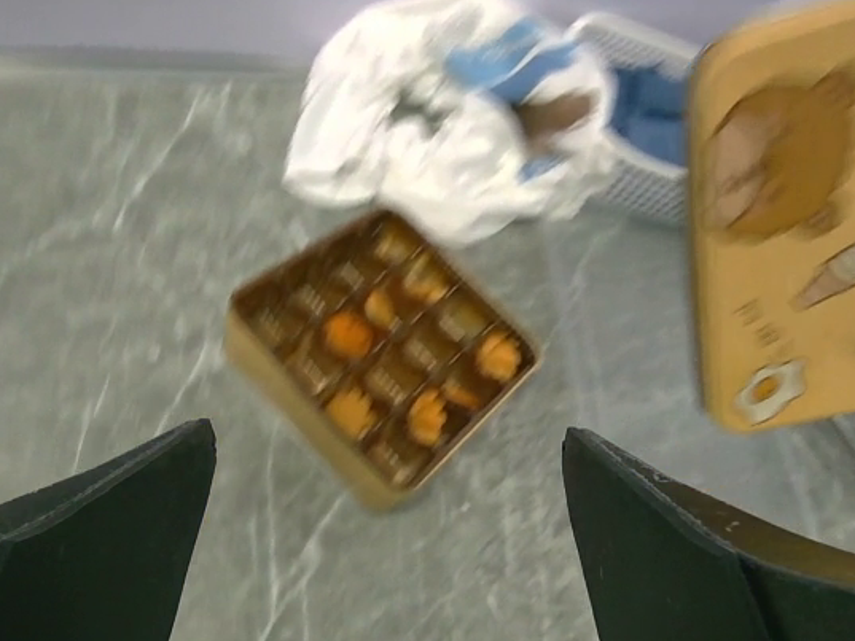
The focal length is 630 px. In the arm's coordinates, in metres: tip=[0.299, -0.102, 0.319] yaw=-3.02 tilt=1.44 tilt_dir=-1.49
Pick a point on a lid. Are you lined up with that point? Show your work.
Lid: at (804, 102)
Going straight down, the gripper lands at: (248, 627)
Offset right in the picture: about 0.127 m
Offset up in the picture: about 0.123 m
Picture right, in the arm's axes = (cos(yaw), sin(yaw)) = (cos(-3.02), sin(-3.02)) = (-0.993, -0.121)
Picture up, in the arm's axes = (-sin(yaw), cos(yaw)) = (0.121, -0.993)
Move = offset right * picture right + offset up * picture up = 0.127 * (-0.993, -0.121) + 0.123 * (0.121, -0.993) = (-0.111, -0.138) m
Goal = tip + move = (0.299, -0.102) + (-0.111, -0.138) = (0.188, -0.240) m
Length of the move = sqrt((-0.111)^2 + (-0.138)^2) = 0.177 m
Lined up (within 0.02 m)? 0.177 >= 0.02, so no
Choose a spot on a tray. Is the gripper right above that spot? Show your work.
Tray: at (366, 336)
Going straight down, the gripper lands at: (248, 627)
Offset right in the picture: about 0.052 m
Offset up in the picture: about 0.201 m
Picture right, in the arm's axes = (cos(yaw), sin(yaw)) = (cos(-3.02), sin(-3.02)) = (-0.993, -0.121)
Picture up, in the arm's axes = (-sin(yaw), cos(yaw)) = (0.121, -0.993)
Move = offset right * picture right + offset up * picture up = 0.052 * (-0.993, -0.121) + 0.201 * (0.121, -0.993) = (-0.027, -0.206) m
Goal = tip + move = (0.299, -0.102) + (-0.027, -0.206) = (0.272, -0.308) m
Length of the move = sqrt((-0.027)^2 + (-0.206)^2) = 0.208 m
Lined up (within 0.02 m)? 0.208 >= 0.02, so no
